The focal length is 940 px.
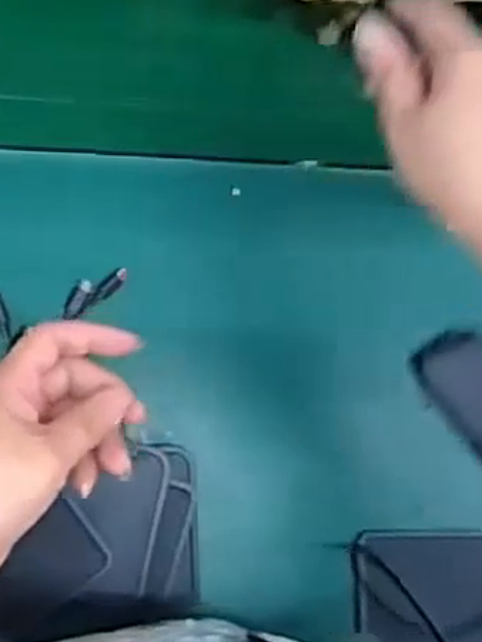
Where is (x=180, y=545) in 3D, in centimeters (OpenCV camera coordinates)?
(-3.8, 13.7, 57.7)

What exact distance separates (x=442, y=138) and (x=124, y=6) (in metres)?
0.375

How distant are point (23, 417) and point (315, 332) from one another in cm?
29.4

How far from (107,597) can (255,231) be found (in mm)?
258

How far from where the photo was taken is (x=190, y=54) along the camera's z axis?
2.332 ft

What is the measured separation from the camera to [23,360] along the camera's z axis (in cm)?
40.9

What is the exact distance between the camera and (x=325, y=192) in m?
0.631

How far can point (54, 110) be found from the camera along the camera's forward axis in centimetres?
78.7

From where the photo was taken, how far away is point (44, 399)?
43.1 centimetres

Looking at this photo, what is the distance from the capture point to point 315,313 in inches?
25.53

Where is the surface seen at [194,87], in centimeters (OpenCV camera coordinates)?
(-3.7, -18.3, 73.2)

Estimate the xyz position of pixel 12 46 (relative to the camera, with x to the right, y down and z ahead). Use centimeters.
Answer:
(-18.6, -22.5, 74.1)

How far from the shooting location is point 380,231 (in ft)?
2.057

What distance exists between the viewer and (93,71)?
2.456ft

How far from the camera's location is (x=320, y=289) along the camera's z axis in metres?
0.645
